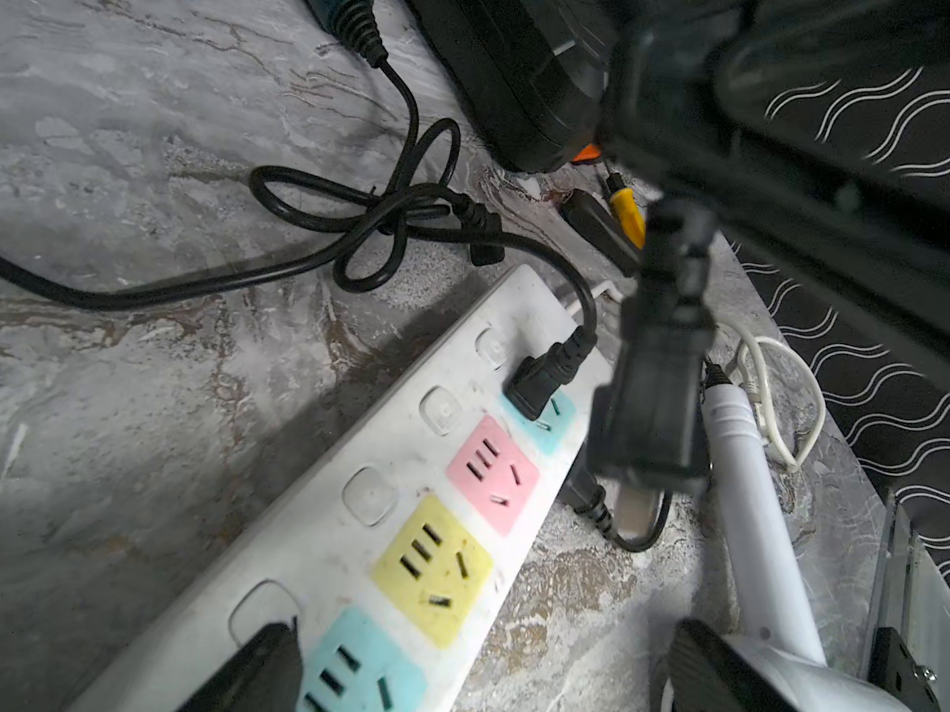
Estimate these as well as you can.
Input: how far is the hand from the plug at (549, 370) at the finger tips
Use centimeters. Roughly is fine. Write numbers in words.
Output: twelve centimetres
